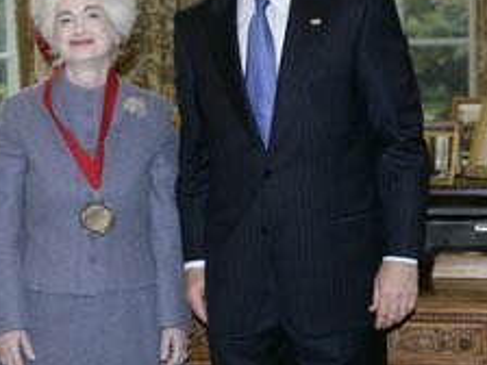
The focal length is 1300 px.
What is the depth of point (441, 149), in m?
4.30
